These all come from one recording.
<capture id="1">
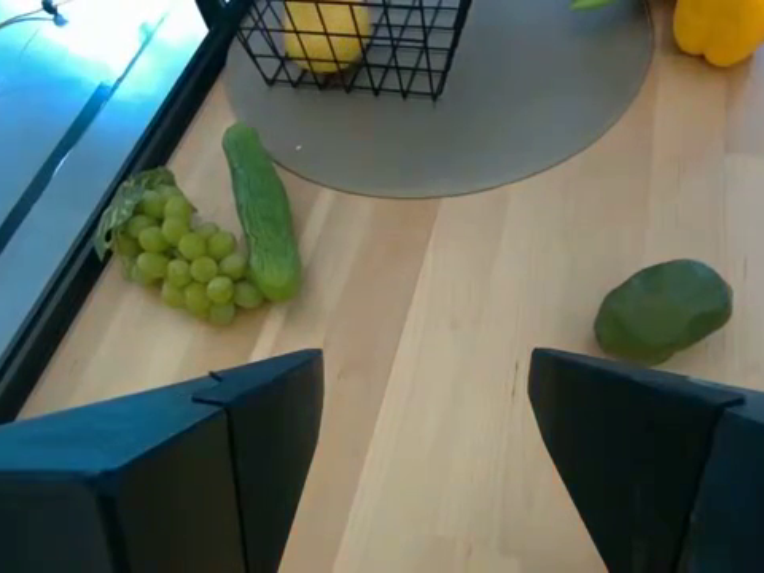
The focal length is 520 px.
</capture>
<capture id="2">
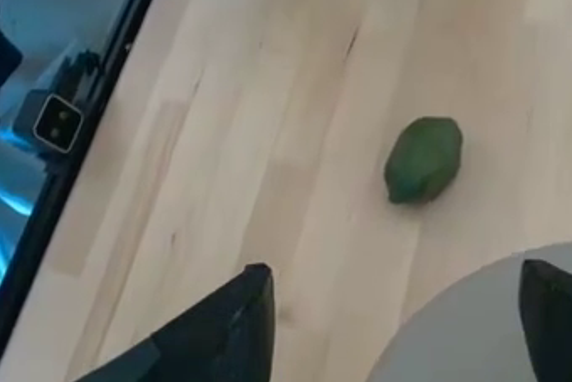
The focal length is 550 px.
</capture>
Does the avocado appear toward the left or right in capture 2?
right

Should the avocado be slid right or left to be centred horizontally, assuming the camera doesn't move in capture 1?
left

